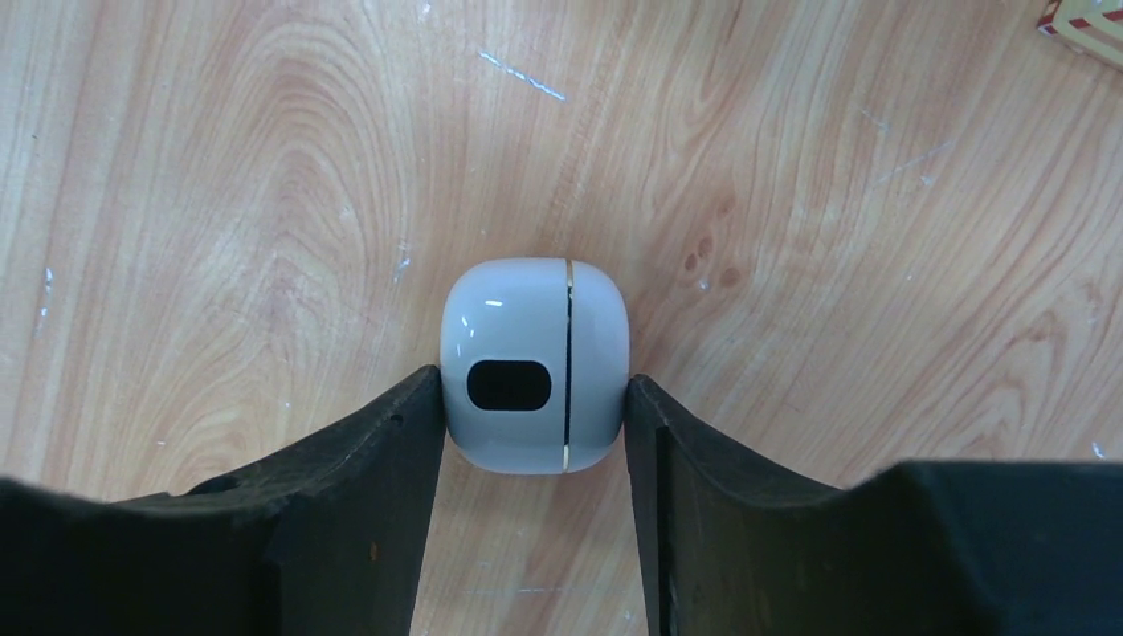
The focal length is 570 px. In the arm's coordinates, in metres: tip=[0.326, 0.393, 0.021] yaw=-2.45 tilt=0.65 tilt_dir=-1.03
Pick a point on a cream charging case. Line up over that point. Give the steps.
Cream charging case: pixel (535, 351)
Where the gripper would land: (533, 383)
Offset right in the image ≈ -0.001 m
Offset up in the image ≈ 0.015 m
Image right, in the arm's axes = (cos(yaw), sin(yaw)) = (cos(-2.45), sin(-2.45)) = (-0.770, -0.638)
Image up, in the arm's axes = (-sin(yaw), cos(yaw)) = (0.638, -0.770)
Move = offset right · image right + offset up · image up = -0.001 · (-0.770, -0.638) + 0.015 · (0.638, -0.770) = (0.010, -0.011) m
Target = tip + move = (0.326, 0.393) + (0.010, -0.011) = (0.336, 0.382) m
Distance to move = √(0.010² + (-0.011)²) = 0.015 m
Lined up already (within 0.02 m)? 0.015 < 0.02, so yes
